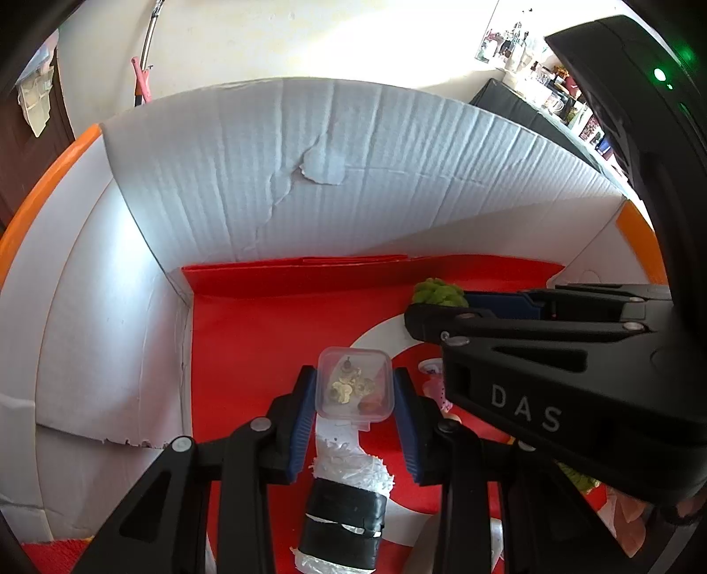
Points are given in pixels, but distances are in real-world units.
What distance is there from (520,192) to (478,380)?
110 mm

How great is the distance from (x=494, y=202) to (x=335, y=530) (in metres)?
0.163

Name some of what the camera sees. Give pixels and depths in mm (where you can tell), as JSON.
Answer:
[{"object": "clear plastic case", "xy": [355, 389]}, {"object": "white-and-black roll", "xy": [345, 508], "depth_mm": 84}]

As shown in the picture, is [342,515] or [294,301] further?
[294,301]

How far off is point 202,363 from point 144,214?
78 mm

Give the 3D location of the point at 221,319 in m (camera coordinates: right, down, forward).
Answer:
(-0.070, 0.007, 0.131)

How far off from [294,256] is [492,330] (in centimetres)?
9.3

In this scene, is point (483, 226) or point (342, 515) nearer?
point (342, 515)

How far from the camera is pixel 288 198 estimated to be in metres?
0.098

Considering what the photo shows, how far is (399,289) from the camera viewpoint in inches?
6.18

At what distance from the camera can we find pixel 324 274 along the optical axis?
0.446 feet

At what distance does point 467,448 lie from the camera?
6.6 cm

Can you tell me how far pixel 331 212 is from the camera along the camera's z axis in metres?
0.109

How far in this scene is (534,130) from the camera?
0.578 meters

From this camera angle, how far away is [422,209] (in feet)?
0.376

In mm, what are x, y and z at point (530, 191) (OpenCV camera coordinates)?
(90, -59, 108)

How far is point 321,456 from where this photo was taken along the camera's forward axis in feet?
0.331

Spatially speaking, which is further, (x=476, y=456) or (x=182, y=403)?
(x=182, y=403)
